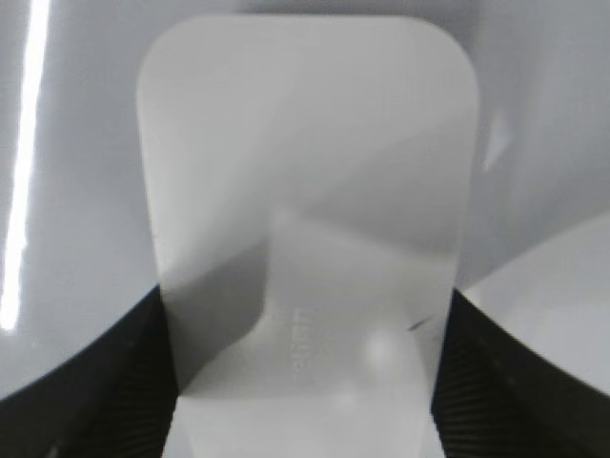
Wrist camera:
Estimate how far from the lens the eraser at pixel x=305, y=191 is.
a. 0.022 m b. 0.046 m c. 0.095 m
c
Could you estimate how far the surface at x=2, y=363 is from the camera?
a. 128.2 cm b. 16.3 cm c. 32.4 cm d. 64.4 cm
b
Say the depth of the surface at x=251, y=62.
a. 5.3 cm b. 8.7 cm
b
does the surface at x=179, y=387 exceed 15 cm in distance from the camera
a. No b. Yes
a
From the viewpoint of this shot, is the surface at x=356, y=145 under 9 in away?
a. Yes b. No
a
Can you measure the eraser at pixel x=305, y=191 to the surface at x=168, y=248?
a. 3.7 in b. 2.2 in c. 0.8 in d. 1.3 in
d
